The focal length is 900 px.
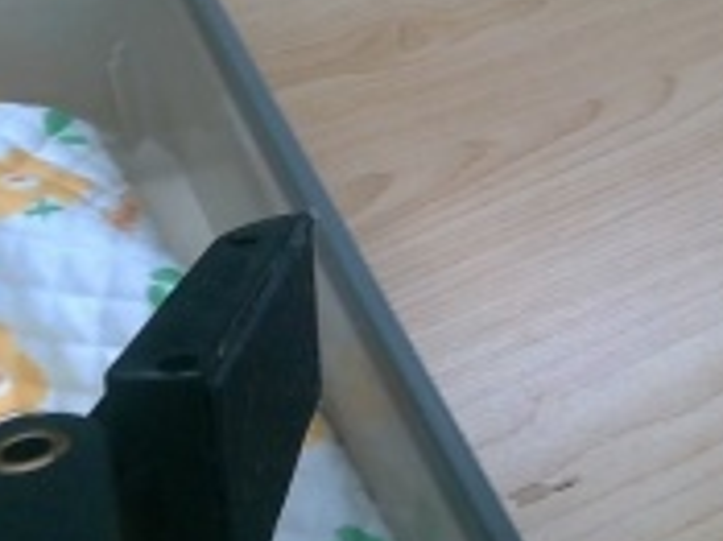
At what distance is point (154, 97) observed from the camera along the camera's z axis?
0.271 metres

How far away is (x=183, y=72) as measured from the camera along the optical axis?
23.2 centimetres

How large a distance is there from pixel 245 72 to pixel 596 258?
0.133m

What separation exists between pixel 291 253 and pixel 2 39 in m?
0.192

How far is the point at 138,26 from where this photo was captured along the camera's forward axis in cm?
25.2

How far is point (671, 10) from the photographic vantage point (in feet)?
1.113

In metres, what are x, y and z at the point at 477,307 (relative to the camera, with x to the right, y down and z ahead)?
(0.035, 0.011, 0.262)

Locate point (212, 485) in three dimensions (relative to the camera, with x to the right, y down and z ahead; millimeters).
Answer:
(-11, 17, 73)

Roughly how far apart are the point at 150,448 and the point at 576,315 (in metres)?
0.204

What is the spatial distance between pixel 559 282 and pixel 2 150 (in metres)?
0.157

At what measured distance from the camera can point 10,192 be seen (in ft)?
0.729

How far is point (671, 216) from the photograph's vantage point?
11.09 inches

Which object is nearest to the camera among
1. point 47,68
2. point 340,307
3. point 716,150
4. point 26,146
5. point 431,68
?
point 340,307

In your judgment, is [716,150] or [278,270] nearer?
[278,270]

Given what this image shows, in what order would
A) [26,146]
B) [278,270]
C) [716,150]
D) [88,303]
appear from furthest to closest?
1. [716,150]
2. [26,146]
3. [88,303]
4. [278,270]

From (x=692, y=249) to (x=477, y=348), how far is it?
0.079m

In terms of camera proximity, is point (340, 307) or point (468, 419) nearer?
point (340, 307)

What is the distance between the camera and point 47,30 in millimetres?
254

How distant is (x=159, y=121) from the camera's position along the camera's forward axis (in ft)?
0.916

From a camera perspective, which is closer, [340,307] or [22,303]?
[340,307]

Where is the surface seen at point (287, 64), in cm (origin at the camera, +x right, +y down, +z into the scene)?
(-2.5, -7.3, 31.9)

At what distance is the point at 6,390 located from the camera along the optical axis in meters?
0.219

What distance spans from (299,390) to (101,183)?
0.535ft
